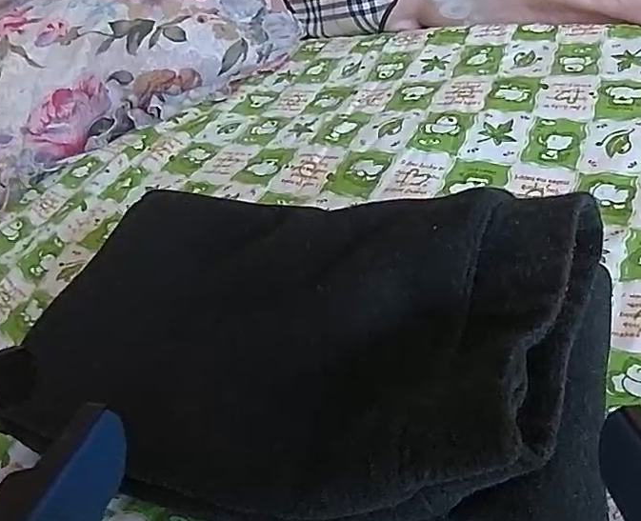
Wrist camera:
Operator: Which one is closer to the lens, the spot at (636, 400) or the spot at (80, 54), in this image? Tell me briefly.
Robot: The spot at (636, 400), I think.
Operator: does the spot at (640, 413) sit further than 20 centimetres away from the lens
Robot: No.
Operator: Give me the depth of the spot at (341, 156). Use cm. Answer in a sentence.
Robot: That's 40.7 centimetres.
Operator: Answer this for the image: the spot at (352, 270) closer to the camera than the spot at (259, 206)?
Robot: Yes.
